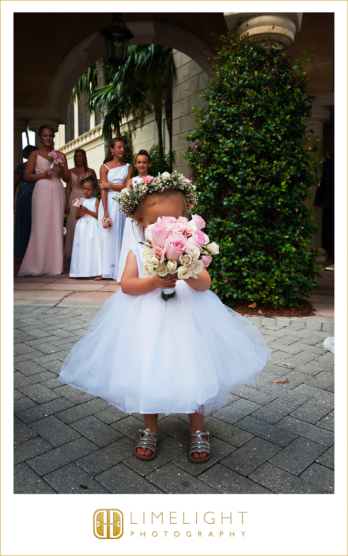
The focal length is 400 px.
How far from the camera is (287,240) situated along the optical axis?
4.32 m

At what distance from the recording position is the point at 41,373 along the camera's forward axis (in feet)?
9.57

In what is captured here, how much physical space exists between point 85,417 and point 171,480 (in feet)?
2.52

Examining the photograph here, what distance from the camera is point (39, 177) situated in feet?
21.5

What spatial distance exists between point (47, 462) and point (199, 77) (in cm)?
874

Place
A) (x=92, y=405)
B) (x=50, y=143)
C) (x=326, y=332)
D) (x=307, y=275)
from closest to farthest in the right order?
1. (x=92, y=405)
2. (x=326, y=332)
3. (x=307, y=275)
4. (x=50, y=143)

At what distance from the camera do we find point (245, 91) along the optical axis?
4.18 m

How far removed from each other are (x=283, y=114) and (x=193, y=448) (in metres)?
3.56

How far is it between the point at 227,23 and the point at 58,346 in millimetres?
3893

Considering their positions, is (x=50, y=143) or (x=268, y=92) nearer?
(x=268, y=92)

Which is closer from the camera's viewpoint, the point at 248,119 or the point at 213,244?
the point at 213,244

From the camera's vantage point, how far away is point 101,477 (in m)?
1.76

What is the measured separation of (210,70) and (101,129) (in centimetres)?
1322

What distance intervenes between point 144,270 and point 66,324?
8.86 ft

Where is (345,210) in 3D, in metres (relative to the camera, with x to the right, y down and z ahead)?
(0.59, -0.23, 1.38)

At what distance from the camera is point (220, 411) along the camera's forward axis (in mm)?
2396

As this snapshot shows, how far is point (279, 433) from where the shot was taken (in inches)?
84.4

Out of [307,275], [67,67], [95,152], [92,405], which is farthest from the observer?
[95,152]

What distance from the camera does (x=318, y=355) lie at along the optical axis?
323 cm

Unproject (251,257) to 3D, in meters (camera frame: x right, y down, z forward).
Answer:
(0.83, -0.22, 4.30)

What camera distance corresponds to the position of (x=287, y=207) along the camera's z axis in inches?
167

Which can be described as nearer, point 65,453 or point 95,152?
point 65,453

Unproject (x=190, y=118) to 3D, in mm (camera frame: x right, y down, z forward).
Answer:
(364, -3558, 8938)
